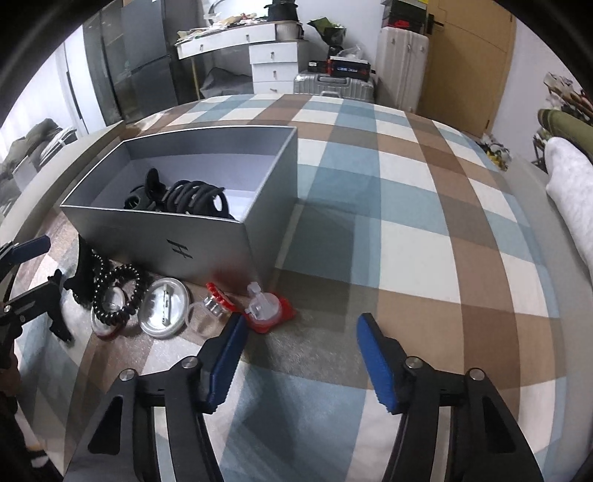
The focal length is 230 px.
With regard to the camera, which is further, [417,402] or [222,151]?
[222,151]

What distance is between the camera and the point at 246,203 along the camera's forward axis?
0.589 ft

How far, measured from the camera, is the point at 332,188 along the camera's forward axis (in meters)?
0.197

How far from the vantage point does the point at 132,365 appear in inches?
4.04

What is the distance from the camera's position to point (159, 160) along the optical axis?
0.563 ft

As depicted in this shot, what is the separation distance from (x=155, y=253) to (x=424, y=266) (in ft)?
0.591

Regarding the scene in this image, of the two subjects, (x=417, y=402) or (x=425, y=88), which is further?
(x=425, y=88)

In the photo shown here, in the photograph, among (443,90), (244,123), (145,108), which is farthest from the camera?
(145,108)

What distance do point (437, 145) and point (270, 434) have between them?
0.398 metres

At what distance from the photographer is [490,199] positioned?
0.208 meters

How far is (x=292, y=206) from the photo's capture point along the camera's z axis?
172mm

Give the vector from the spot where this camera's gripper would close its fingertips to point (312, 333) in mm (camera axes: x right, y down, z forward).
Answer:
(4, 6, -6)

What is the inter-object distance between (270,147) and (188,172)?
3.39 inches

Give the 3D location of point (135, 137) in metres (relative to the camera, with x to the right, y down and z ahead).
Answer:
(-0.341, -0.245, 0.323)

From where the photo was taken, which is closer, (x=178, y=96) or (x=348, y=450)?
(x=348, y=450)

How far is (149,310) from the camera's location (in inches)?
4.83

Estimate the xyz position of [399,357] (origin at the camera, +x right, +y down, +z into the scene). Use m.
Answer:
(0.038, 0.040, 0.079)

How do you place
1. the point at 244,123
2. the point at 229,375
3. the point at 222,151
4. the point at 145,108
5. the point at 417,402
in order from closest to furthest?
the point at 417,402 < the point at 229,375 < the point at 222,151 < the point at 244,123 < the point at 145,108

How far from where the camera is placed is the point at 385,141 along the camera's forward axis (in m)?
0.267

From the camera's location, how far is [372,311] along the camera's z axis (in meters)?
0.131

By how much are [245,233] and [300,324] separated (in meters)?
0.064

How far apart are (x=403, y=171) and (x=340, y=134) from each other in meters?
0.104

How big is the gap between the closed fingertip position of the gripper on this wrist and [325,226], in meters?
0.074

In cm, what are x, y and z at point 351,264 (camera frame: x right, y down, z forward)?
(3.2, 0.5, 15.0)

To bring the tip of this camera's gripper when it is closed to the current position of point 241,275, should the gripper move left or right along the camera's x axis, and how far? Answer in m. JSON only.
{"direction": "left", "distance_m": 0.033}

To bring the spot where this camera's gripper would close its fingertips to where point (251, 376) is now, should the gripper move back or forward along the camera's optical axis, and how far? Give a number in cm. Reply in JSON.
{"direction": "back", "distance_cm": 2.2}

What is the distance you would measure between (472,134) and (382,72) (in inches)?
46.76
